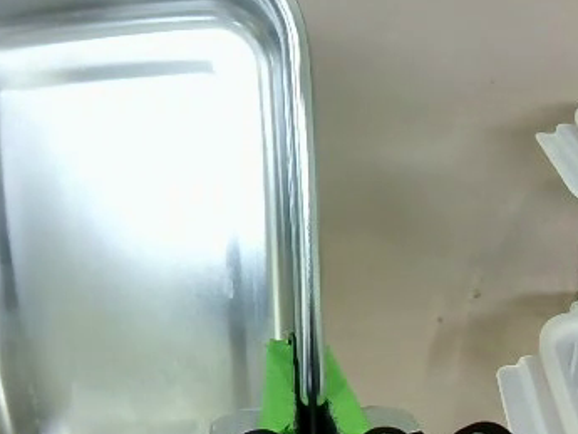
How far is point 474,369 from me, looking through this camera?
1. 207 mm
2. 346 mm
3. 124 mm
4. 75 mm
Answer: 2
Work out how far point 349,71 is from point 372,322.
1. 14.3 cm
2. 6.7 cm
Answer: 1
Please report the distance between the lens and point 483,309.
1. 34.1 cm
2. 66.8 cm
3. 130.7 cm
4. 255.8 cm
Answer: 1
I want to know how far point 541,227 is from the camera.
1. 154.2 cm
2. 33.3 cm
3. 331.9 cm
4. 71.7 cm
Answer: 2
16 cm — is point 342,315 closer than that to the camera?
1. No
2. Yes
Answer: 1
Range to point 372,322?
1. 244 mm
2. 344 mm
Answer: 2
